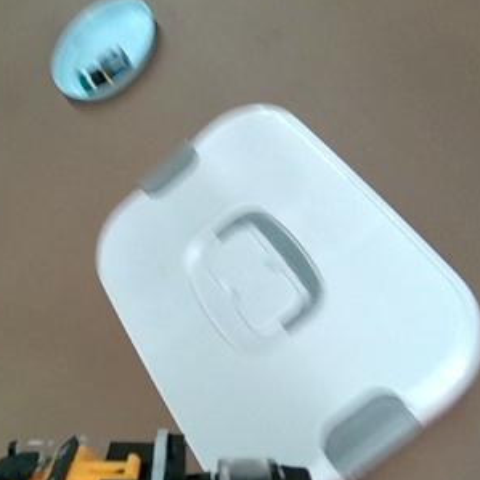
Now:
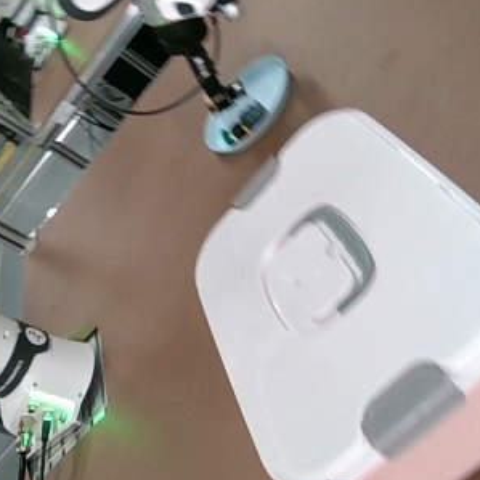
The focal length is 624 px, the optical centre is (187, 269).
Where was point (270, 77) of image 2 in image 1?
[133, 22]
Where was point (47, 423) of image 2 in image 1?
out of view
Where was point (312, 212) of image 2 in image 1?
[243, 216]
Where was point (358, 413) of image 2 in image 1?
[316, 433]
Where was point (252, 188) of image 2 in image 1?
[164, 173]
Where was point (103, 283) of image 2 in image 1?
out of view
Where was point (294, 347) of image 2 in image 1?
[236, 359]
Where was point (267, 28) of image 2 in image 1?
out of view
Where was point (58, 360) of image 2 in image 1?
out of view
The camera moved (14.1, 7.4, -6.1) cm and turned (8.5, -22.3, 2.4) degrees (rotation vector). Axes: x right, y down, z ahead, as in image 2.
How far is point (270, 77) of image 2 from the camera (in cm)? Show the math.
Match in image 1: (133, 22)
Lens distortion: small
With the camera's turn undone = (133, 22) rotated by (-8.5, 22.3, -2.4) degrees = (370, 115)
Shift in x = 370 - 270 = 100 px
Pixels from centre = 370 - 187 = 183 px
Depth = (focal length · move right - pixels from centre · move ahead) / shift = (624 · 14.1 - 183 · (-6.1)) / 100 = (8798.4 - (-1116.3)) / 100 = 9914.7 / 100 = 99.1 cm
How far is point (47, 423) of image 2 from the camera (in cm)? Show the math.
Match in image 1: out of view, so can't triangulate
Depth by eye ≈ 101.3 cm
